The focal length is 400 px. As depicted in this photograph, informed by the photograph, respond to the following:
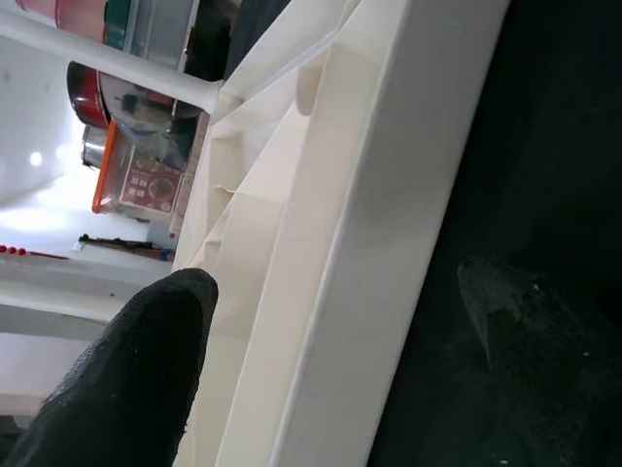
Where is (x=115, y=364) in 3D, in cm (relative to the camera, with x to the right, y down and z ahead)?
(-3.1, 2.0, 6.3)

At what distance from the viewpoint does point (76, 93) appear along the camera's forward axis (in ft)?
3.770

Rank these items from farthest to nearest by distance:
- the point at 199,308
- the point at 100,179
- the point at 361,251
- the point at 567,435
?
the point at 100,179 → the point at 361,251 → the point at 199,308 → the point at 567,435

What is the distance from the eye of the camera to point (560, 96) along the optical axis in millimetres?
110

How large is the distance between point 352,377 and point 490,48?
0.121m

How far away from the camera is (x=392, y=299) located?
0.454 ft

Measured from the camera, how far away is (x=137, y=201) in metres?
1.231

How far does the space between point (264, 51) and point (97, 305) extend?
1.162 ft

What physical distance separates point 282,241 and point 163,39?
3.165ft

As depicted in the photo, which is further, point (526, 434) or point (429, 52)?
point (429, 52)

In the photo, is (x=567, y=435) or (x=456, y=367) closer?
(x=567, y=435)

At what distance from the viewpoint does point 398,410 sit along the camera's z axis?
152mm

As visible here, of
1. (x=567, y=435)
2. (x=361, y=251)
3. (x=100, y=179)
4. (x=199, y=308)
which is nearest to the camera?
(x=567, y=435)

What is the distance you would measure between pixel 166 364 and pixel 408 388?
0.343 ft

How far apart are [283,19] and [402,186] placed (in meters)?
0.208

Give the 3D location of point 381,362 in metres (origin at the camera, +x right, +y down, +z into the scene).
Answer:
(0.024, 0.044, 0.143)

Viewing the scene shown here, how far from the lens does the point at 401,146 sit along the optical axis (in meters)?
0.128

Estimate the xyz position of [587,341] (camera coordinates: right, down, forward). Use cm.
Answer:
(4.2, 1.6, 6.2)

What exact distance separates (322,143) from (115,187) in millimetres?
1204

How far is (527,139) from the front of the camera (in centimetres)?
11.9

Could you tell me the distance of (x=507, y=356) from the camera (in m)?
0.077

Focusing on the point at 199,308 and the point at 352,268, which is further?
the point at 352,268

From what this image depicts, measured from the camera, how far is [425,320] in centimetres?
14.8
